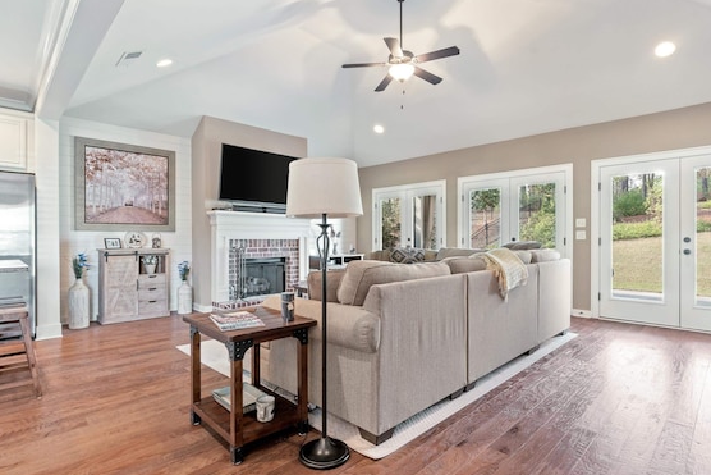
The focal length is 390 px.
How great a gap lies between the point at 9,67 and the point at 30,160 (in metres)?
1.11

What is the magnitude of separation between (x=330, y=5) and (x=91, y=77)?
2461 millimetres

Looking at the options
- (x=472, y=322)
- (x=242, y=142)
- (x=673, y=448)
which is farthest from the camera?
(x=242, y=142)

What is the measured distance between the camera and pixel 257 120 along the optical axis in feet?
20.1

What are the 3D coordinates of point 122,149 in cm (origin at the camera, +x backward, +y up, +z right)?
(-538, 120, -318)

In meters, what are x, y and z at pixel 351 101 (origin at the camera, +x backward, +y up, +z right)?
(-6.51, 2.26, -0.07)

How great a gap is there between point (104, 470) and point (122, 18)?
9.16 ft

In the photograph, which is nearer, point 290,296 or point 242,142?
point 290,296

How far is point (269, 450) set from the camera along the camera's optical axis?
199cm

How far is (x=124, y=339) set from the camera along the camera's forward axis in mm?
4138

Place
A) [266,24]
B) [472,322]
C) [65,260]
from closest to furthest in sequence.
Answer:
[472,322] < [266,24] < [65,260]

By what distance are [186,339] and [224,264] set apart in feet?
5.55

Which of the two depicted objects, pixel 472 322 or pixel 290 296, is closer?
pixel 290 296

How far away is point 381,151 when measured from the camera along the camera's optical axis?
7.57m

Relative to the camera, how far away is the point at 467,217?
21.5 ft

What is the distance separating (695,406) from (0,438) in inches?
163

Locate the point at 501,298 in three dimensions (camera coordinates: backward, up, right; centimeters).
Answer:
(-302, -49, 116)

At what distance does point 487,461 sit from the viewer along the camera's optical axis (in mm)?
1862

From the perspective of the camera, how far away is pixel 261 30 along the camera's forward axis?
3.98m

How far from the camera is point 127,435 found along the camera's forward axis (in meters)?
2.13

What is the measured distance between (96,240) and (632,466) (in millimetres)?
5943

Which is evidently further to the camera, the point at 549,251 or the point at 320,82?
the point at 320,82

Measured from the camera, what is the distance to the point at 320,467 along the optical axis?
1.81m
